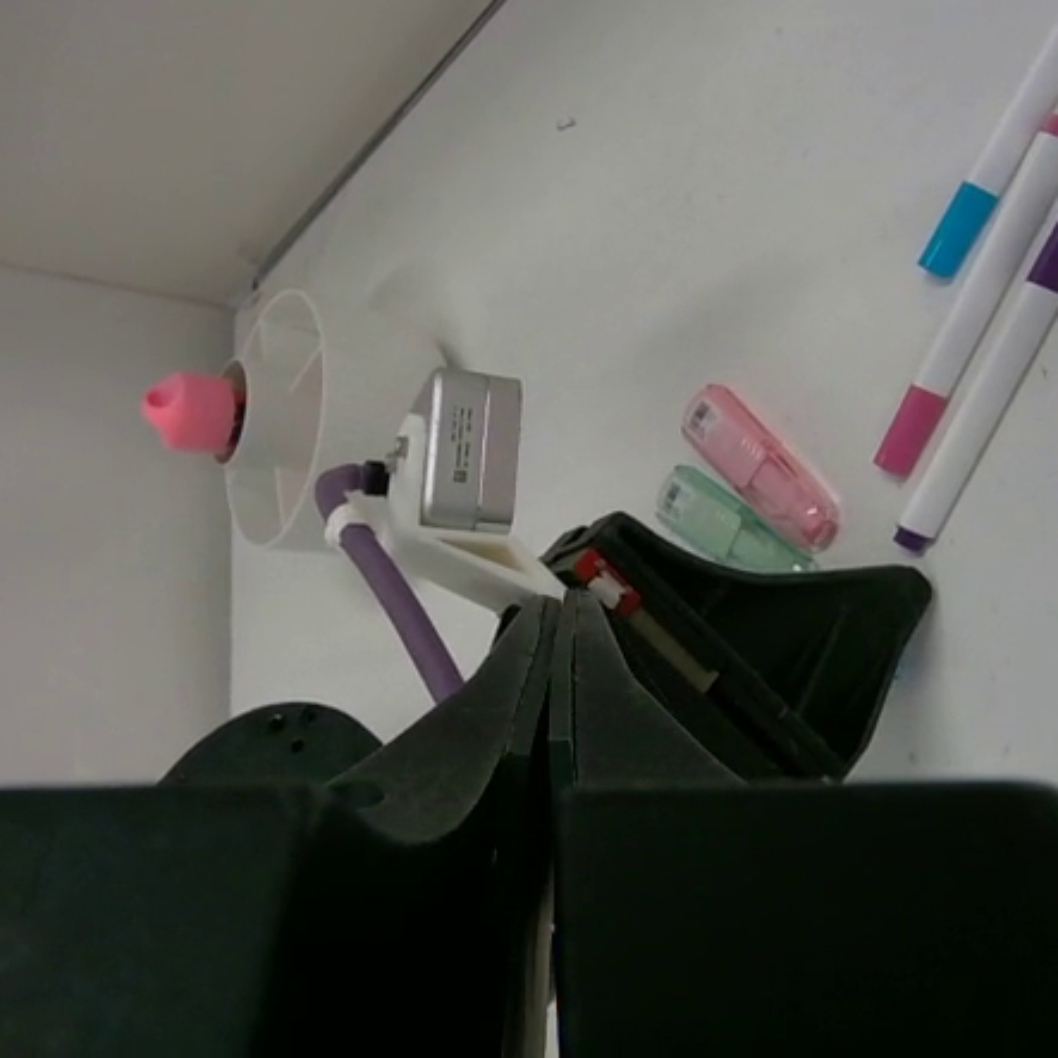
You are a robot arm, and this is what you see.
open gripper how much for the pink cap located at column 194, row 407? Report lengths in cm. The estimated width of the pink cap located at column 194, row 407 is 4.7 centimetres.
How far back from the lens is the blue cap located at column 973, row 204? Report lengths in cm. Relative to the camera, the blue cap located at column 973, row 204 sits at a depth of 30.8 centimetres.
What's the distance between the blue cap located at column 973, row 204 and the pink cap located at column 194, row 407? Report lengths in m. distance from the blue cap located at column 973, row 204 to the pink cap located at column 194, row 407 is roughly 0.384 metres
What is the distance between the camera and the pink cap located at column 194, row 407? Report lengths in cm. The range from the camera to the pink cap located at column 194, row 407 is 49.1 centimetres.
